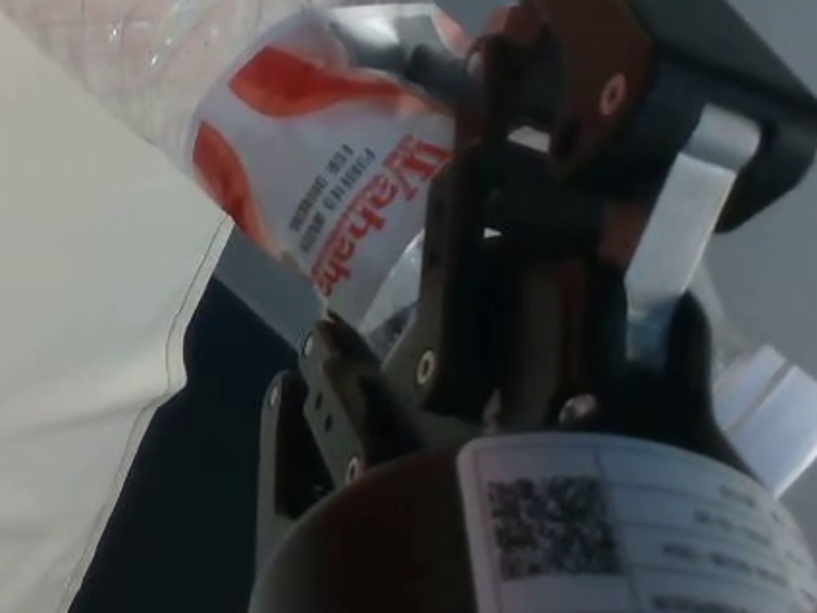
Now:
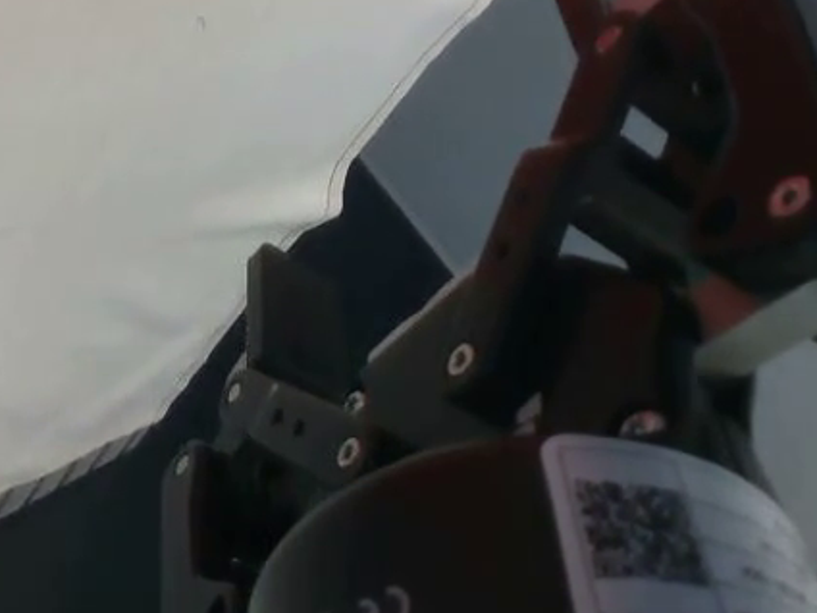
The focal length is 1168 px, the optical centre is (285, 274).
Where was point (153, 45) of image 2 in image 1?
out of view
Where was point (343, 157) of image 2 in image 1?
[175, 324]
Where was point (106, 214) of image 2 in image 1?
out of view
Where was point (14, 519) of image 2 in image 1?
out of view
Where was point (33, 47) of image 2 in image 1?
out of view
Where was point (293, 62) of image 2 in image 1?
[70, 248]
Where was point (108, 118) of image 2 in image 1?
out of view
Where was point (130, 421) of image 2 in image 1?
out of view
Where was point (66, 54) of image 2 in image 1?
out of view
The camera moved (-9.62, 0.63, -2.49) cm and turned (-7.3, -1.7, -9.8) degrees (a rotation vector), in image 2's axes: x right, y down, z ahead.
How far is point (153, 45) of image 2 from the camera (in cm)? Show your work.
Match in image 1: out of view, so can't triangulate
Depth by eye ≈ 56.4 cm
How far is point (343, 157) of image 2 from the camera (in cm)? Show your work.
Match in image 1: (175, 324)
Lens distortion: small
Without the rotation = (175, 324) rotated by (7.3, 1.7, 9.8) degrees = (215, 159)
Disparity in x = 215 − 343 = -128 px
Pixels from centre = 215 − 285 = -70 px
Depth = (focal length × move right − pixels from centre × move ahead) ÷ disparity = (1168 × (-9.62) − (-70) × (-2.49)) ÷ (-128) = (-11236.16 − 174.3) ÷ (-128) = -11410.46 ÷ (-128) = 89.1 cm
